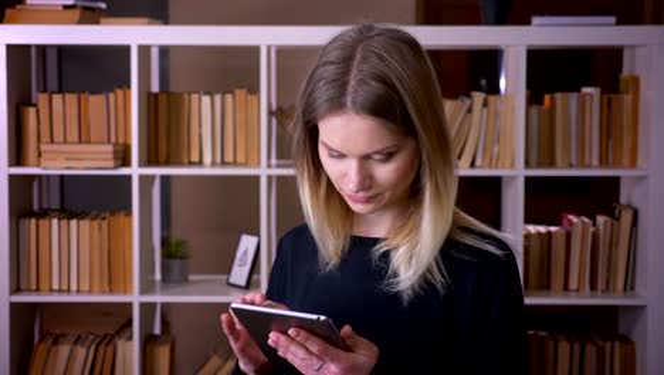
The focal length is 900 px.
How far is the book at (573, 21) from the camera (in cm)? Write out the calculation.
Endpoints: (530, 20), (616, 20)
Physical span: about 29.4 cm
Span in the image = 616 - 530 = 86 px
Distance = focal length * physical span / span in the image = 900 * 29.4 / 86 = 307.7 cm
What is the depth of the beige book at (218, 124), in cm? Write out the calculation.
Endpoints: (217, 92), (217, 165)
Physical span: about 26.0 cm
Span in the image = 165 - 92 = 73 px
Distance = focal length * physical span / span in the image = 900 * 26.0 / 73 = 320.5 cm
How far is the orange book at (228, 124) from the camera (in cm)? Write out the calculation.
Endpoints: (228, 92), (228, 164)
Physical span: about 25.7 cm
Span in the image = 164 - 92 = 72 px
Distance = focal length * physical span / span in the image = 900 * 25.7 / 72 = 321.2 cm
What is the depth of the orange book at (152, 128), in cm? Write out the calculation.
Endpoints: (152, 92), (152, 165)
Physical span: about 26.1 cm
Span in the image = 165 - 92 = 73 px
Distance = focal length * physical span / span in the image = 900 * 26.1 / 73 = 321.8 cm
